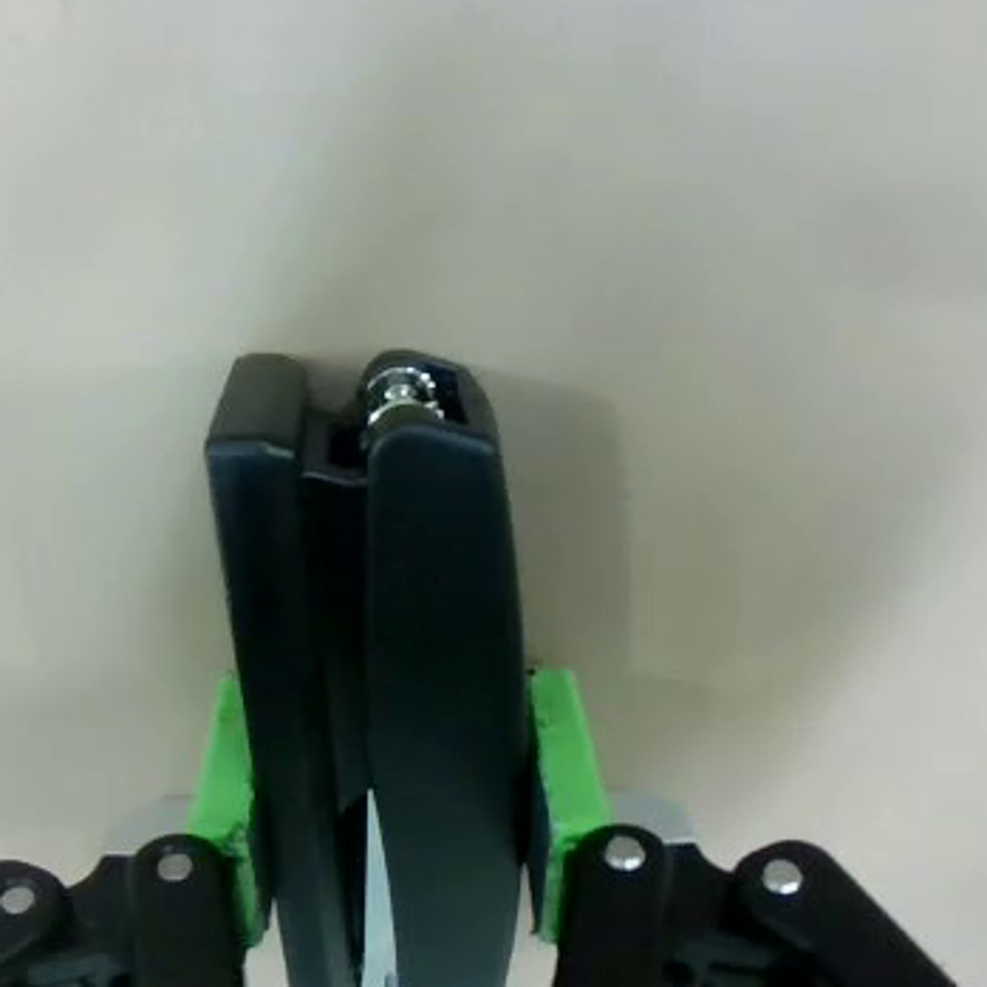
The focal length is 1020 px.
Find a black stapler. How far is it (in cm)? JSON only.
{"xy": [374, 725], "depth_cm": 12.1}
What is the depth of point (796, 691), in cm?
15.3
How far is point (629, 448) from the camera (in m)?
0.138
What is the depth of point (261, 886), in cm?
11.9
